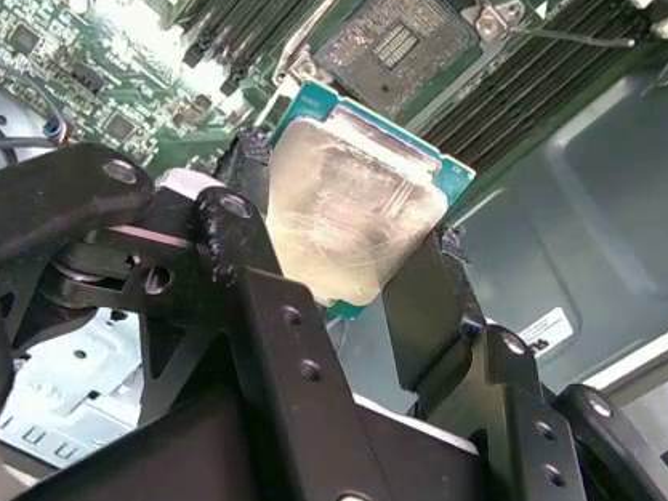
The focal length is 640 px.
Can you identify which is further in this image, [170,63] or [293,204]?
[170,63]

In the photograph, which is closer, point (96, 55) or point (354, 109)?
point (354, 109)

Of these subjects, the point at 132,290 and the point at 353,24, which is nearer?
the point at 132,290

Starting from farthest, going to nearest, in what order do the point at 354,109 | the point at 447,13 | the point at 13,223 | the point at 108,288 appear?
the point at 447,13 → the point at 354,109 → the point at 108,288 → the point at 13,223

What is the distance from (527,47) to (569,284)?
114 mm

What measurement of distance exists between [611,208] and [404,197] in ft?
0.524

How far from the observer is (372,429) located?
3.36 inches

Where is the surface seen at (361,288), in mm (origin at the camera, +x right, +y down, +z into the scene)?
(7, 10, 160)

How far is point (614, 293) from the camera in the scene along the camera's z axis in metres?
0.242

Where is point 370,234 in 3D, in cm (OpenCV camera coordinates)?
(0.9, -0.4, 15.1)

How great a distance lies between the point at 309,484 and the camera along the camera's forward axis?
6.3cm

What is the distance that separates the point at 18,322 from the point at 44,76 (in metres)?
0.248

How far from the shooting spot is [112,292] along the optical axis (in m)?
0.101

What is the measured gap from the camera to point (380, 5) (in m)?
0.283

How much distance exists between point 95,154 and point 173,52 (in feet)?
0.690

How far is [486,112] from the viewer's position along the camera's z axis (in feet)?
1.031

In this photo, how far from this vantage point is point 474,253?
1.051ft

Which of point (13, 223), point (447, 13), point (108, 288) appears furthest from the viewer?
point (447, 13)

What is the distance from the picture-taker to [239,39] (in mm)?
289

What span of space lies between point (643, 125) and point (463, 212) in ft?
0.313

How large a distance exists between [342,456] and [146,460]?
21 mm

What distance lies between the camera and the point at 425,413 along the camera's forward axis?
12.1 cm

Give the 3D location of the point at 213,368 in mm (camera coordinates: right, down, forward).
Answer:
(-17, 17, 91)
